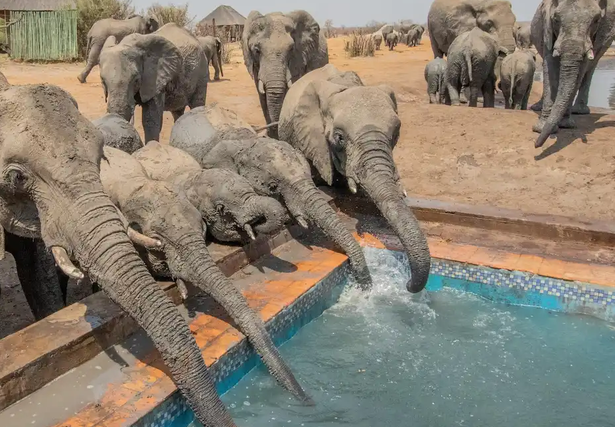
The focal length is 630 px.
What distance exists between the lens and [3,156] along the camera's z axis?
317 cm

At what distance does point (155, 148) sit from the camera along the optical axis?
6298 mm

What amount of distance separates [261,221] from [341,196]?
2.69 m

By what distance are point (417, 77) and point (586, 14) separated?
11.8 metres

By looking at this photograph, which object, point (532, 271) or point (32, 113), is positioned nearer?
point (32, 113)

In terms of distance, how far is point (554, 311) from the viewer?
5939mm

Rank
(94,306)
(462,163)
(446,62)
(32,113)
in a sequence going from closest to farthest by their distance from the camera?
(32,113) < (94,306) < (462,163) < (446,62)

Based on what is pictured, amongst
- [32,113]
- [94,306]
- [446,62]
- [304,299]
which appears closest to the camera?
[32,113]

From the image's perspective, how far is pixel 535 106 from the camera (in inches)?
545

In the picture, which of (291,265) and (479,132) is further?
(479,132)

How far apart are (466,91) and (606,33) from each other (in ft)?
14.5

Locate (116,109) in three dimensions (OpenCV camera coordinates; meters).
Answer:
(-2.72, -1.47, 8.81)

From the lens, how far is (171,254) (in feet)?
15.5

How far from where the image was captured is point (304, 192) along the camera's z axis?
603cm

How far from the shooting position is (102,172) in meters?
5.15

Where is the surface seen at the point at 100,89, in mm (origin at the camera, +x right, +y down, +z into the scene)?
(-5848, -3486, 17512)

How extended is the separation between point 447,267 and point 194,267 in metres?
2.90

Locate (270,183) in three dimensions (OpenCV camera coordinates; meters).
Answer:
(-0.36, -0.29, 6.11)

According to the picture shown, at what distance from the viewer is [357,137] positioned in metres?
6.11

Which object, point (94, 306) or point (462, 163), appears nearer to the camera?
point (94, 306)

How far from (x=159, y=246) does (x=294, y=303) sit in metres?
2.01

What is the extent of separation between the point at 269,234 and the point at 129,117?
4.23 metres

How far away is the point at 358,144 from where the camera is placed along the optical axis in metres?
6.10
